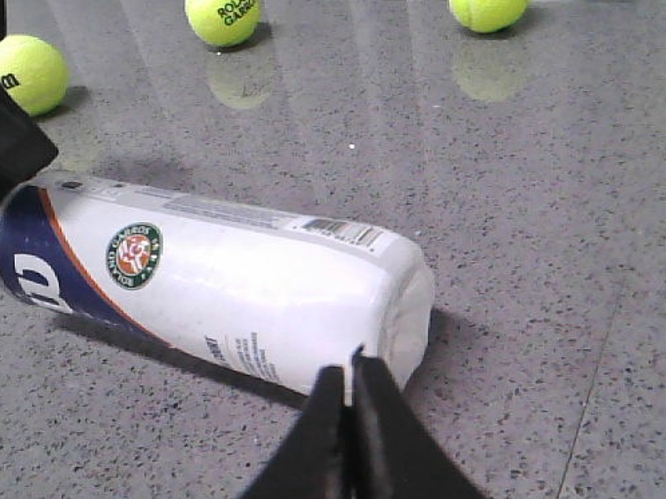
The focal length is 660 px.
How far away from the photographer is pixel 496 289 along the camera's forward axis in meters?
0.324

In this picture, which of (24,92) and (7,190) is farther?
(24,92)

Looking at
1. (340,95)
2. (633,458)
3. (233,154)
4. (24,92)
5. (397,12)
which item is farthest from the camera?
(397,12)

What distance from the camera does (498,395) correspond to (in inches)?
10.94

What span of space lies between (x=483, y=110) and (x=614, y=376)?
0.233 metres

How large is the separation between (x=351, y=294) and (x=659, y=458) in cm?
12.9

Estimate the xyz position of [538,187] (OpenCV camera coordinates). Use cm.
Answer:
(11.8, -3.6, 37.9)

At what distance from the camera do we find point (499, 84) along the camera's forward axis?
18.83 inches

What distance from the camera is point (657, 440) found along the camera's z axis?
0.251 m

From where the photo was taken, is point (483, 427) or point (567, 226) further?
point (567, 226)

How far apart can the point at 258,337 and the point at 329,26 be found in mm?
439

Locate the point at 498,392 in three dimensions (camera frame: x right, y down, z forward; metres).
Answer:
(0.070, 0.060, 0.279)

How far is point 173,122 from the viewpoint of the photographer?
519 mm

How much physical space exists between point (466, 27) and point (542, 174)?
0.229 metres

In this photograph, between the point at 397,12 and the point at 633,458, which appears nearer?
the point at 633,458

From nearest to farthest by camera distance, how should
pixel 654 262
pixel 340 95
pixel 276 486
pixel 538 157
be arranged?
pixel 276 486
pixel 654 262
pixel 538 157
pixel 340 95

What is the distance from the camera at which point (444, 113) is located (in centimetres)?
46.2

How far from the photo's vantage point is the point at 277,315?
0.812ft

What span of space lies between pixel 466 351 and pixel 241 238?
0.114 metres

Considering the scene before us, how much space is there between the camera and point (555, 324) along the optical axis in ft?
0.987

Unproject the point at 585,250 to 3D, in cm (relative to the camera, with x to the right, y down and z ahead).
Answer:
(12.8, 0.1, 33.3)

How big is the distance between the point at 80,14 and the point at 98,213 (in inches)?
22.16

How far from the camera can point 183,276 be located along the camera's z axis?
26.8 cm
